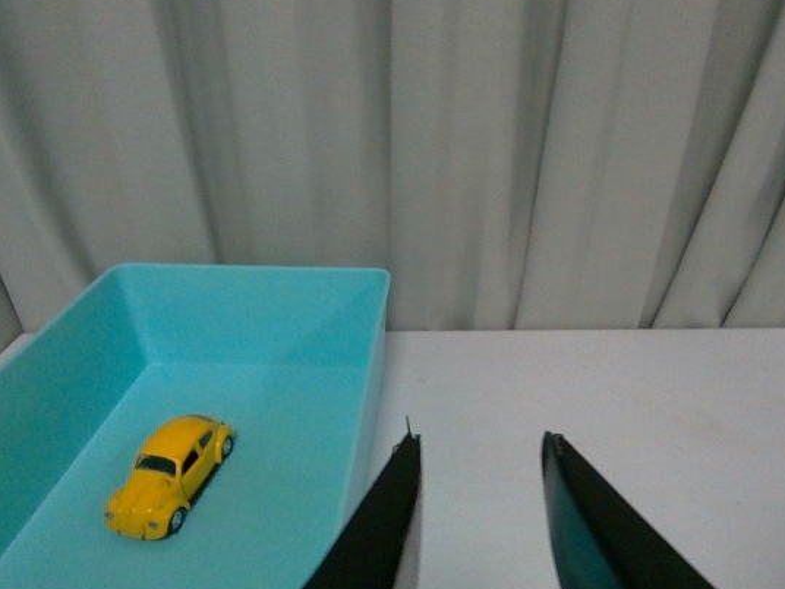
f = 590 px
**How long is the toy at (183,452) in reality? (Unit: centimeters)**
9.2 cm

